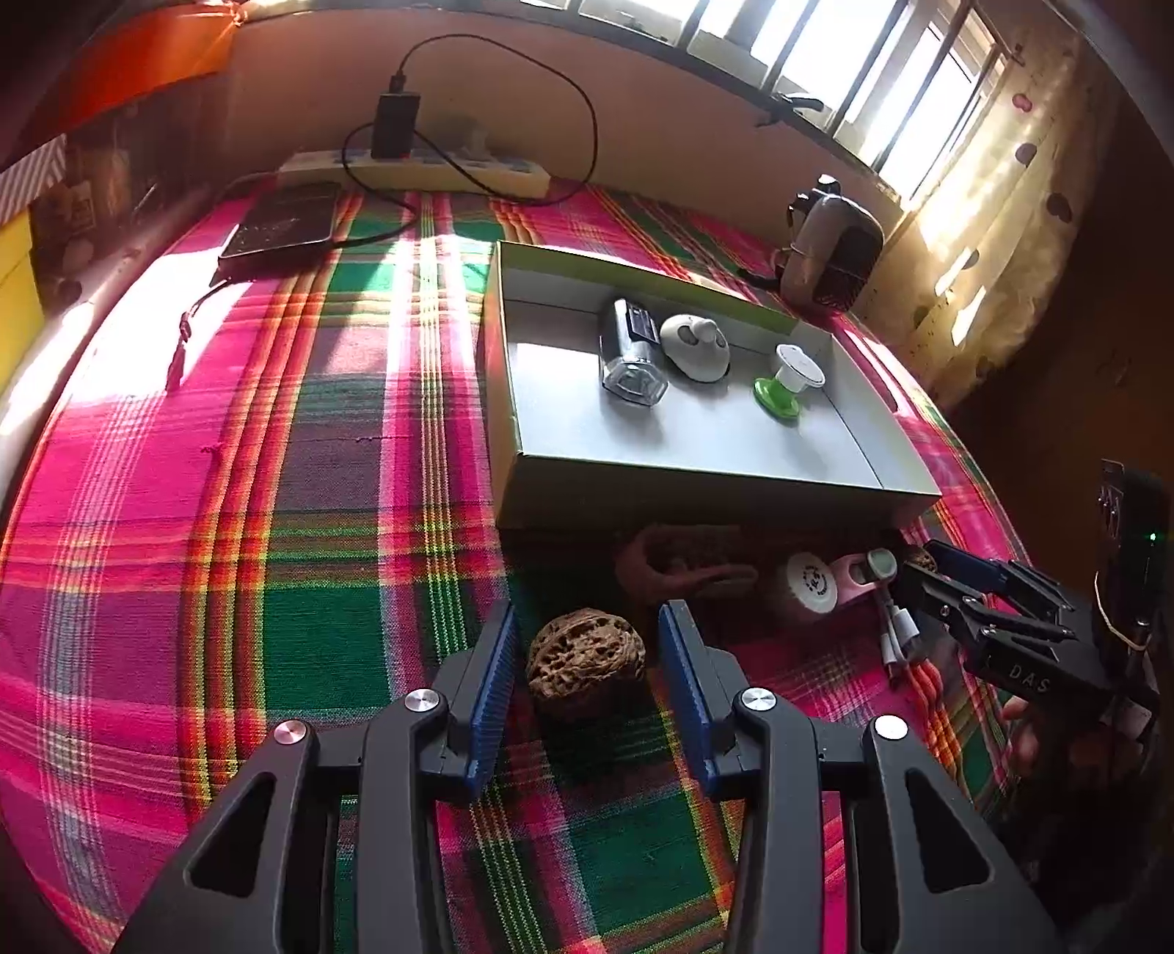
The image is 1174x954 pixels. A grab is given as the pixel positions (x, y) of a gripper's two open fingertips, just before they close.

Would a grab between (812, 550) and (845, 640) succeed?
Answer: Yes

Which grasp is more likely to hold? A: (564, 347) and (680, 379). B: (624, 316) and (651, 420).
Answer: A

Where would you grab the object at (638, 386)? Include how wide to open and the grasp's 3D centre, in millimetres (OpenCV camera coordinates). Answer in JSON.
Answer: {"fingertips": [[564, 346], [678, 374]], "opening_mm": 61, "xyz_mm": [18, -69, 217]}

